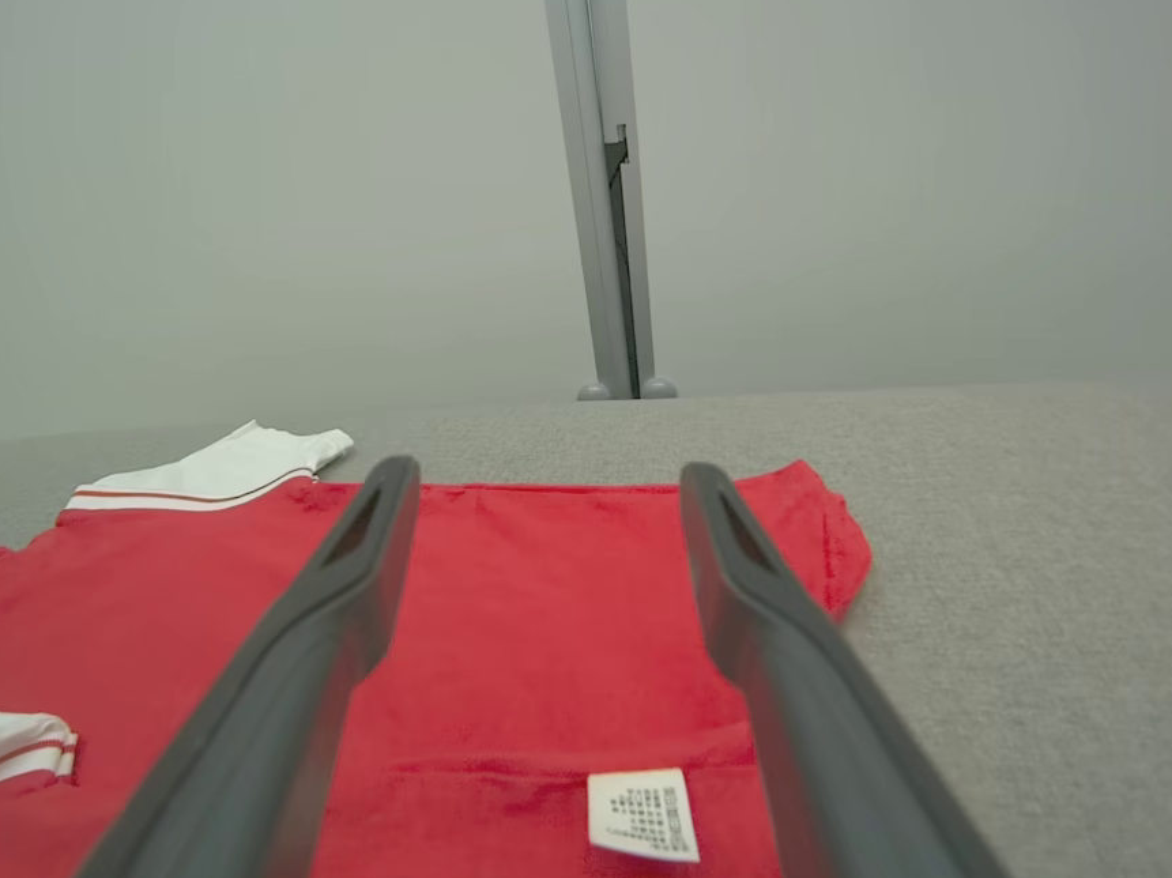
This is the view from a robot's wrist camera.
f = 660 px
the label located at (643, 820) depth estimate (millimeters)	161
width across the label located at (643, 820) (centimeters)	2.6
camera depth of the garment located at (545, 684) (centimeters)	22.8
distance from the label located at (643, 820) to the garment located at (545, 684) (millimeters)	72
